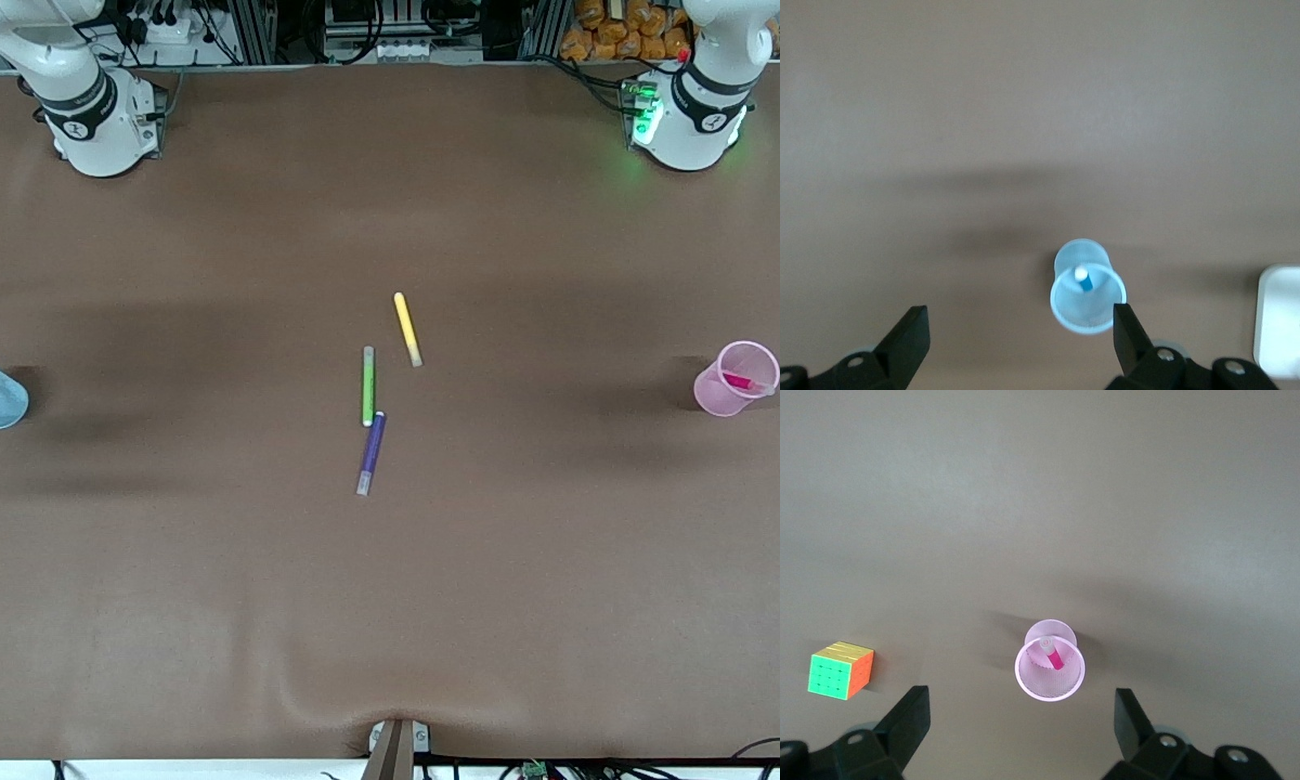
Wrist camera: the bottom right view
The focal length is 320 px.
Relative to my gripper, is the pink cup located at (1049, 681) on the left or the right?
right
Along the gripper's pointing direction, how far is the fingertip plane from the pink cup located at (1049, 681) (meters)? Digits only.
0.29
